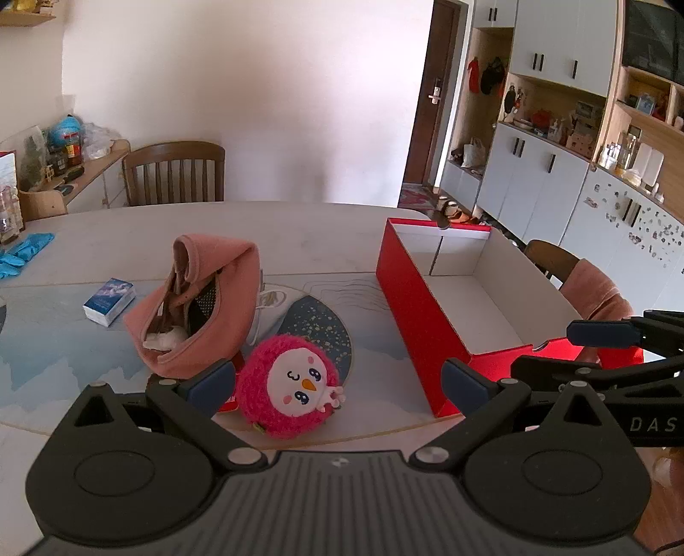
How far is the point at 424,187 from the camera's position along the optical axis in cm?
338.2

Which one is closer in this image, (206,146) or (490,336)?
(490,336)

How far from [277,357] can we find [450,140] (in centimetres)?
330.7

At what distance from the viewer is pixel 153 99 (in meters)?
1.018

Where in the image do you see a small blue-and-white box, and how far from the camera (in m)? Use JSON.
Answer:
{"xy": [110, 301], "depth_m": 0.381}

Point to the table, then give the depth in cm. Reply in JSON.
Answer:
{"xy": [178, 220], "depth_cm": 64.3}

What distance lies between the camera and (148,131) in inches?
43.18

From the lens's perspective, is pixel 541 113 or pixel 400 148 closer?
pixel 400 148

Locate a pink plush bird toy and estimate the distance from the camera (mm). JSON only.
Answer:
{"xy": [295, 387], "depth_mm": 274}

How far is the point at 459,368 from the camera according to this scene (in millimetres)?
113

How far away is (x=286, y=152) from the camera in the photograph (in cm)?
133.2

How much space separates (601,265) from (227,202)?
2031 millimetres

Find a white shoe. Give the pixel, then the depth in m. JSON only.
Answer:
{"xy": [168, 339], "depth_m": 0.332}

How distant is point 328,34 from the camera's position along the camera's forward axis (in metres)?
1.029

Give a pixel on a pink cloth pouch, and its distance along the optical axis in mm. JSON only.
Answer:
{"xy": [201, 308], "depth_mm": 346}

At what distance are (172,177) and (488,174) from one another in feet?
8.094

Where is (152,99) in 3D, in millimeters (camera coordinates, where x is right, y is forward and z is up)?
(-796, 1019, 780)

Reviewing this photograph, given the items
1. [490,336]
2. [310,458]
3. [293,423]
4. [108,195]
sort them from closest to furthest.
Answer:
[310,458] < [293,423] < [490,336] < [108,195]

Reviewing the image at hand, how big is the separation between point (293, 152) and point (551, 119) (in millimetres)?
2209

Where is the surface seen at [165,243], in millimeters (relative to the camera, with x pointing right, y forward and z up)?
(-349, 566, 80)

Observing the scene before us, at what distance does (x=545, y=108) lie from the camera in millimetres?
2003

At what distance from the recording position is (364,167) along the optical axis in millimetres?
1465
